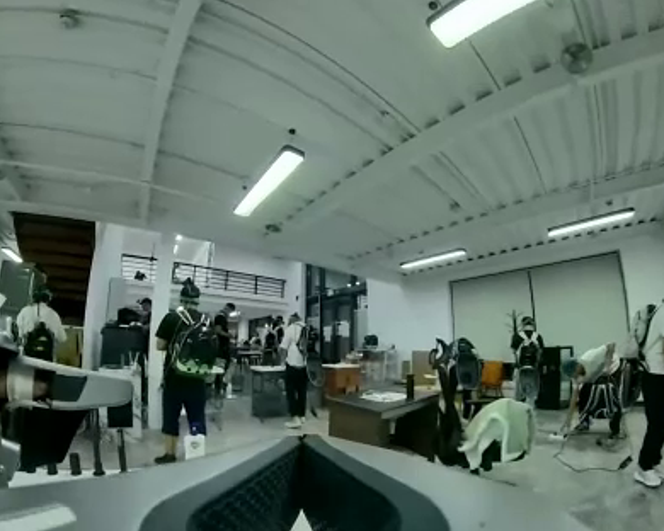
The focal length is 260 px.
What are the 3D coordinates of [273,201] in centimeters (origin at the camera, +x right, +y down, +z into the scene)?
(-71.5, -80.4, 316.2)

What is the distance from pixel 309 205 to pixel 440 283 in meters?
3.228

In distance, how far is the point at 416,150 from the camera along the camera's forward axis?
2.137m

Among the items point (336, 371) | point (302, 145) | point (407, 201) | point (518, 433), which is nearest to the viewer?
point (518, 433)

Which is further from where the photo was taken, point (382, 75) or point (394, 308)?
point (394, 308)

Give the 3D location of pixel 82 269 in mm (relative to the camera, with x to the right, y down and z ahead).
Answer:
(-3894, -101, 3043)

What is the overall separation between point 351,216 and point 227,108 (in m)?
2.129

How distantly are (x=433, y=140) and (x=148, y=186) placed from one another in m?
2.663

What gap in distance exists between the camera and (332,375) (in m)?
4.132

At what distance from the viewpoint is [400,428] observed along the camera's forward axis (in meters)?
1.956

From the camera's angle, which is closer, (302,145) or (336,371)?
(302,145)

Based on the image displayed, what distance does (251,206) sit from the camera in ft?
8.602

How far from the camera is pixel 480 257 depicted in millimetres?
4695

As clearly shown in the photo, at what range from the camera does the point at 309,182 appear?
2.827 m

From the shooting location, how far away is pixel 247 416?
329.3cm

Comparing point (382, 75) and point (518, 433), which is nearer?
point (518, 433)

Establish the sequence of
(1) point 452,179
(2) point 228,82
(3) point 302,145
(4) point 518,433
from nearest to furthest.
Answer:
(4) point 518,433 → (2) point 228,82 → (3) point 302,145 → (1) point 452,179

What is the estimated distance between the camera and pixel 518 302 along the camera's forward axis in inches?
163.97

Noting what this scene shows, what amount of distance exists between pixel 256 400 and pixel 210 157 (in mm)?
3213

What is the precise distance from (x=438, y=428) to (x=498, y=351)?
3652 millimetres

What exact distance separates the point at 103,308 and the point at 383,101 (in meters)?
4.431

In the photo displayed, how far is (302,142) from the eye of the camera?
7.364 feet

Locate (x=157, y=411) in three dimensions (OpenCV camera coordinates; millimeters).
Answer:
(-2097, 1693, 2364)
